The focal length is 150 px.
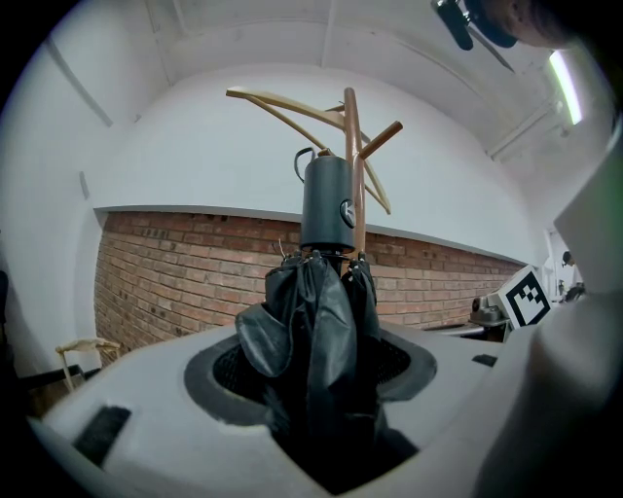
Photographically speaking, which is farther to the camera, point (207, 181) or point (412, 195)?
point (412, 195)

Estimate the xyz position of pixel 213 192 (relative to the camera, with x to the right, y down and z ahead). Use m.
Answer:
(-0.401, -0.229, 0.507)

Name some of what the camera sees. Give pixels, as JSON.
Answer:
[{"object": "umbrella", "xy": [316, 331]}]

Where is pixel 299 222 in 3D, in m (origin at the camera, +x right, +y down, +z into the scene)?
(-0.062, -0.121, 0.664)

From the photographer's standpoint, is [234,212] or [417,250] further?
[417,250]

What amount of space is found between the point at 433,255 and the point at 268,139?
1074 mm

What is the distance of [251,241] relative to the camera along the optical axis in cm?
62.8

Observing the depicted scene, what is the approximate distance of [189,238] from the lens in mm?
600

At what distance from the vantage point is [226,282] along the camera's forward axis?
0.582m

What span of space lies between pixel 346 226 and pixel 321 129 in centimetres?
78.3

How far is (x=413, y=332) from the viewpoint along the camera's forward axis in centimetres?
7.0

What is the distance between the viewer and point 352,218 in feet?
0.307

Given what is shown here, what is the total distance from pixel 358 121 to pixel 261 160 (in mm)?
440

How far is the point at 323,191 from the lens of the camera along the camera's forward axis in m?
0.093

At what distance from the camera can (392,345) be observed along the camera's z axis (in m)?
0.062

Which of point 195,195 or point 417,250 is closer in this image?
point 195,195

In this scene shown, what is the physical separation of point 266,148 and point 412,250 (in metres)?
0.886

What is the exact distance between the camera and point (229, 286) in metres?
0.580
